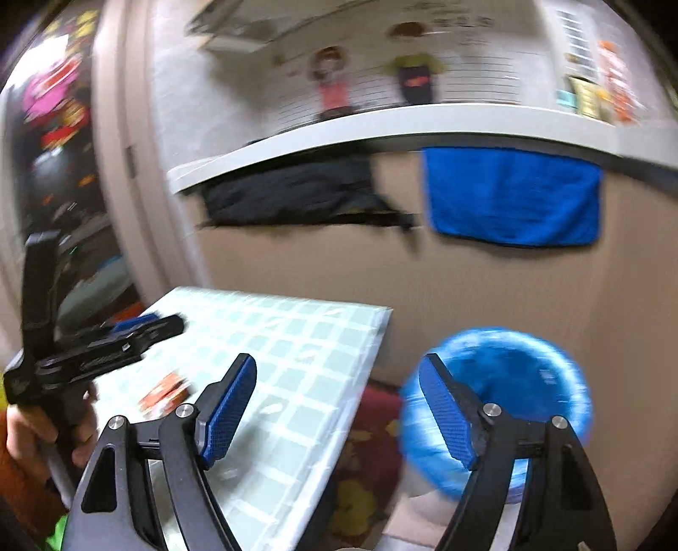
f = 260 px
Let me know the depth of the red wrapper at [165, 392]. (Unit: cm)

That's 30.8 centimeters.

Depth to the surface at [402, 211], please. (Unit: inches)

Estimated at 19.3 inches.

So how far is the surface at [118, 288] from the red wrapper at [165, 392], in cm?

I get 117.8 centimeters.

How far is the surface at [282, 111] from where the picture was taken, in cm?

110.1 centimeters or so.

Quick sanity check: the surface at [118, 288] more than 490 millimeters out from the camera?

yes

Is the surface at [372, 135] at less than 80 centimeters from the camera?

yes

